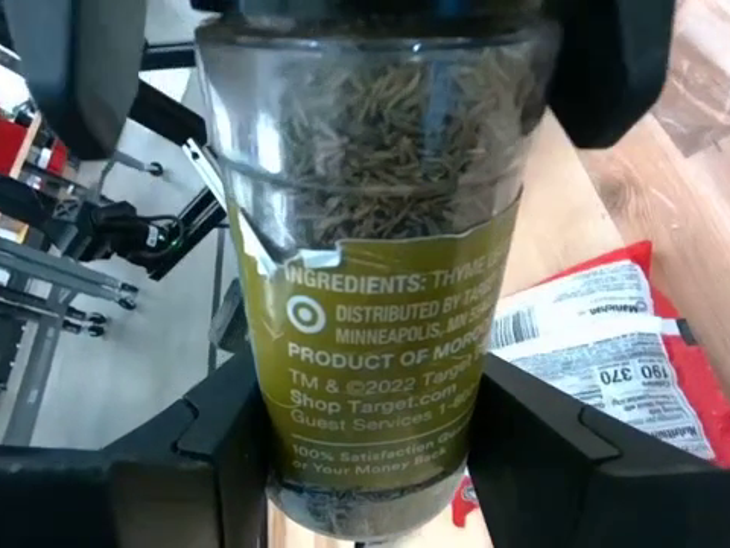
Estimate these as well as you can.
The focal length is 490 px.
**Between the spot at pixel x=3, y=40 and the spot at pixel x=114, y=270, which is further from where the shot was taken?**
the spot at pixel x=114, y=270

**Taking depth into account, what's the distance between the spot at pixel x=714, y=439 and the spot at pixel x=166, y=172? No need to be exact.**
380 cm

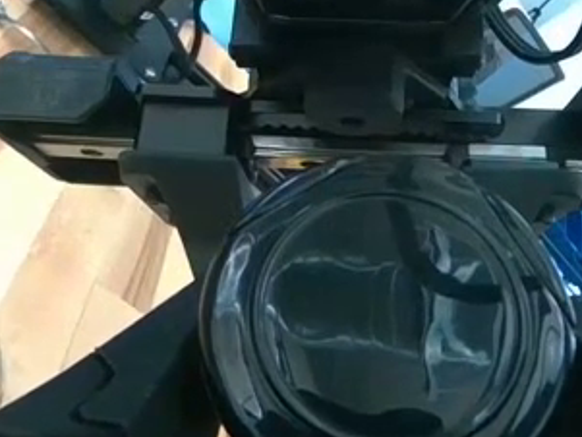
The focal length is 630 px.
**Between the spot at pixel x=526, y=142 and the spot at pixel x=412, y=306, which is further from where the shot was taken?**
the spot at pixel x=526, y=142

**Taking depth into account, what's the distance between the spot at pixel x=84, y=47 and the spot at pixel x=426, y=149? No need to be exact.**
42 cm

